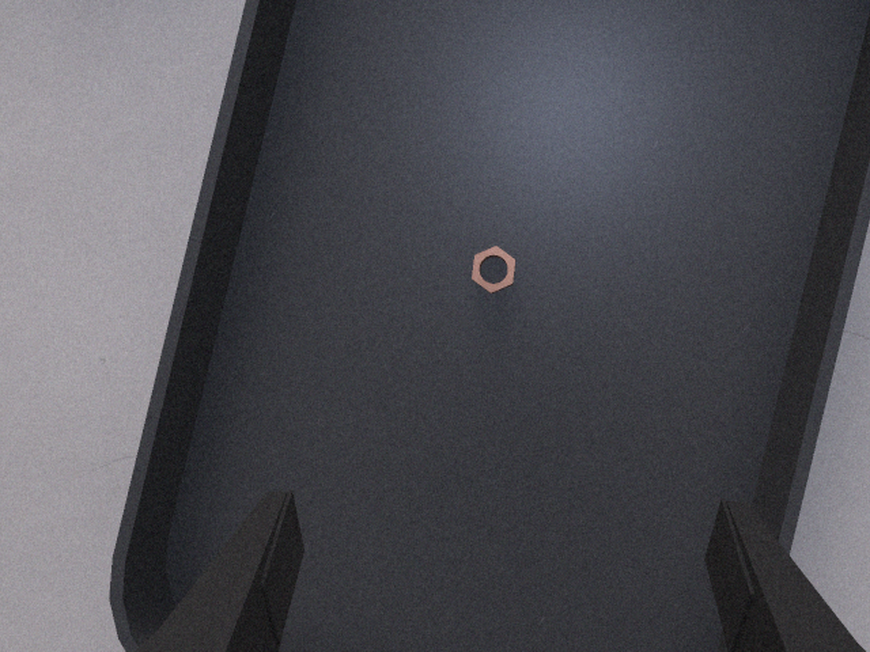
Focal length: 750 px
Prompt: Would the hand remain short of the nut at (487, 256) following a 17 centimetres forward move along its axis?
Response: Nope.

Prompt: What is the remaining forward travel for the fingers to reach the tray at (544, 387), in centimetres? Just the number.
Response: 10.3

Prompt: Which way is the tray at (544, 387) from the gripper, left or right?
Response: right

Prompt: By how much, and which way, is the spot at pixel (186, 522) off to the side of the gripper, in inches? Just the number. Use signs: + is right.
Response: -4.0

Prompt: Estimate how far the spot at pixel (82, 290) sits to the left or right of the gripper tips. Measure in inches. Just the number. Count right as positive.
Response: -5.5

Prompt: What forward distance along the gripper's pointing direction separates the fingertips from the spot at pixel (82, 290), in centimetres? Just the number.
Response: 12.6

